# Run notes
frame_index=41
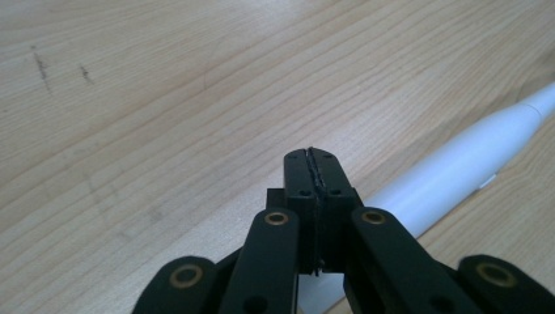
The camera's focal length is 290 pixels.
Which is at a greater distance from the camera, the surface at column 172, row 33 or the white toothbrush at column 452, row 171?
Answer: The surface at column 172, row 33.
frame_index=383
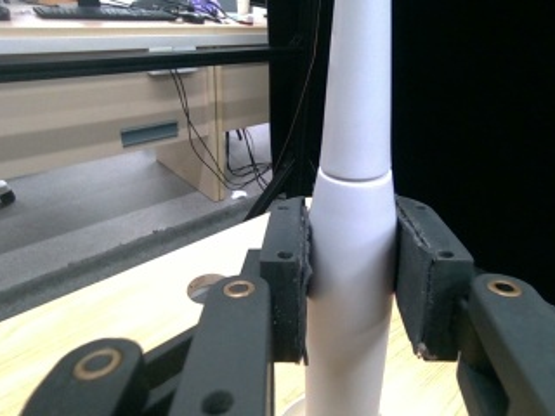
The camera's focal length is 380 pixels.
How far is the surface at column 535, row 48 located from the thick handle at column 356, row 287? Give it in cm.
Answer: Approximately 74.5 cm.
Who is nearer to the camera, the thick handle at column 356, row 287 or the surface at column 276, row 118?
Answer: The thick handle at column 356, row 287.
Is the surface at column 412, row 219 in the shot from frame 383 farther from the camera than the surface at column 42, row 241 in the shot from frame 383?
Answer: No.
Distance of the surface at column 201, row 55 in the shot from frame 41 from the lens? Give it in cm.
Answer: Approximately 17.5 cm.
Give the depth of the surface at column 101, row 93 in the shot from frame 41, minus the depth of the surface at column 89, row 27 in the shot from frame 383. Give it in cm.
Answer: -101.9 cm.
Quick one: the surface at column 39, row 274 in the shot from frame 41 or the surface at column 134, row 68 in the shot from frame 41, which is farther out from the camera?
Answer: The surface at column 134, row 68 in the shot from frame 41.
